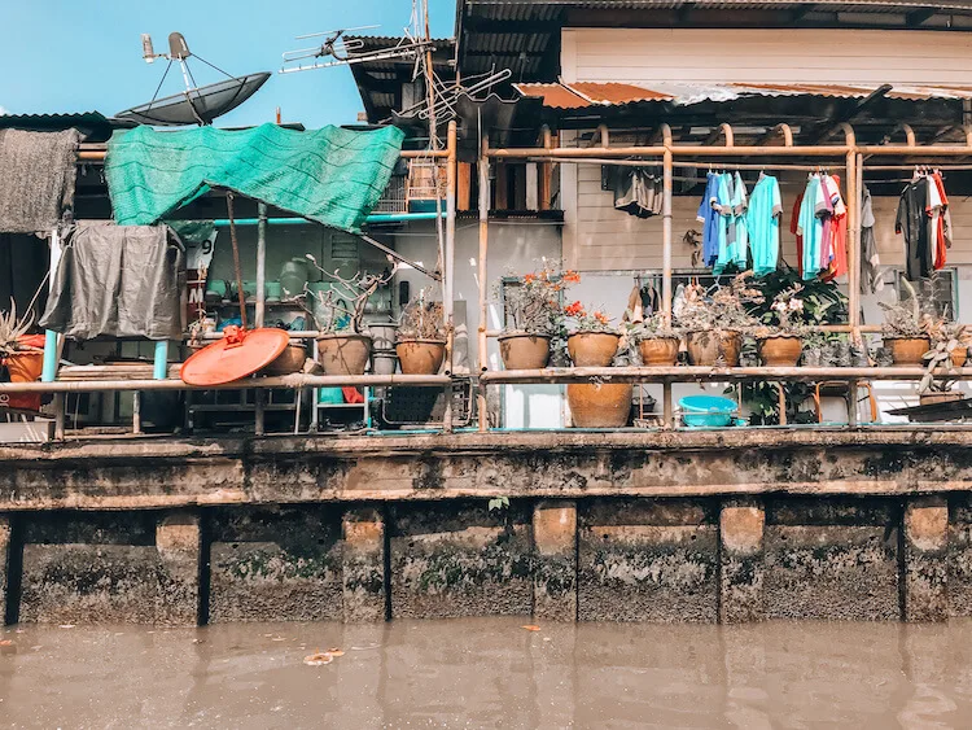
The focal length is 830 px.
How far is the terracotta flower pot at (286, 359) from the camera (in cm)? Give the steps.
Endpoints: (270, 376), (303, 344)
Real size: about 38.6 cm
Size in pixels = sqrt((303 - 270)^2 + (376 - 344)^2) = 46 px
Distance from the camera = focal length * real size / size in pixels = 830 * 38.6 / 46 = 696.5 cm
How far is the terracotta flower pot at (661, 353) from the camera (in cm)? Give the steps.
Endpoints: (639, 351), (678, 351)
Real size: about 35.3 cm
Size in pixels = 678 - 639 = 39 px
Distance from the camera = focal length * real size / size in pixels = 830 * 35.3 / 39 = 751.3 cm
